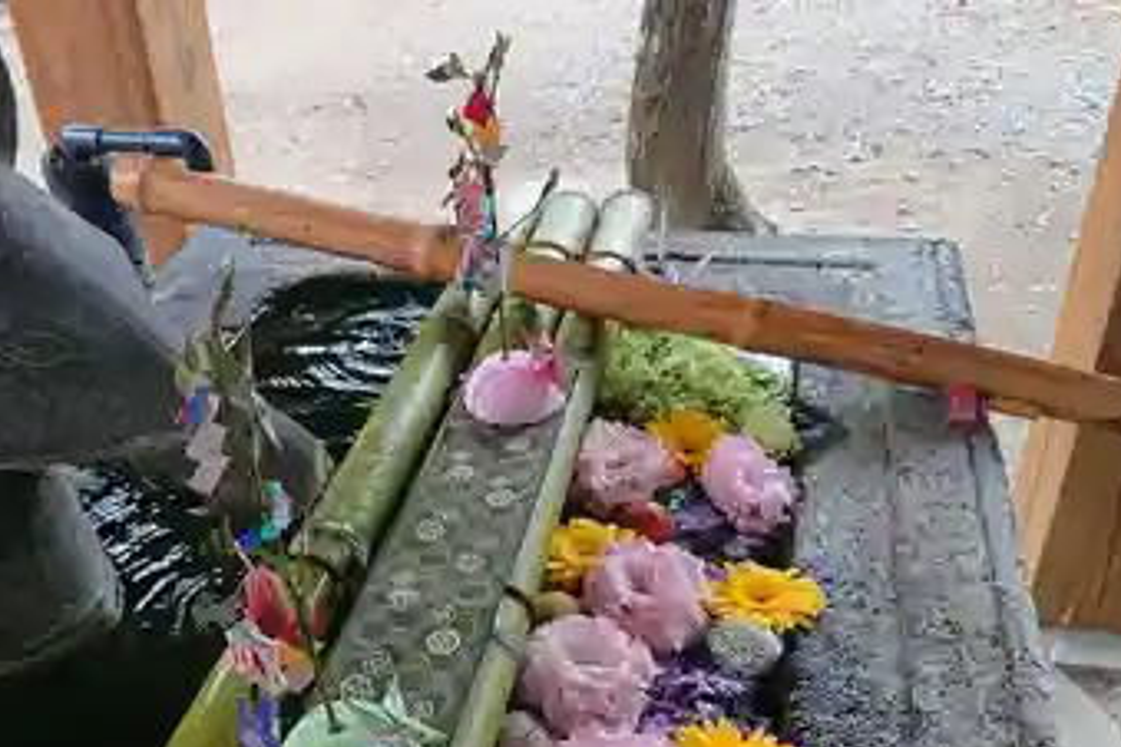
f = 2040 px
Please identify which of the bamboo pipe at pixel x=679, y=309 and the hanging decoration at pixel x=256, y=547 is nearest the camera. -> The hanging decoration.
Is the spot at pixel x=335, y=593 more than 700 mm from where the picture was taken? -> Yes.
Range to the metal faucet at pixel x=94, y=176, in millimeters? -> 1577 mm.
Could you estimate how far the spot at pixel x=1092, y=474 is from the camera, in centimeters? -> 206.5 cm.
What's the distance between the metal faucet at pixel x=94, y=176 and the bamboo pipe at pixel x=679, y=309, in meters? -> 0.467 m.
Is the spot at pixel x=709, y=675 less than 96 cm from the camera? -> No.
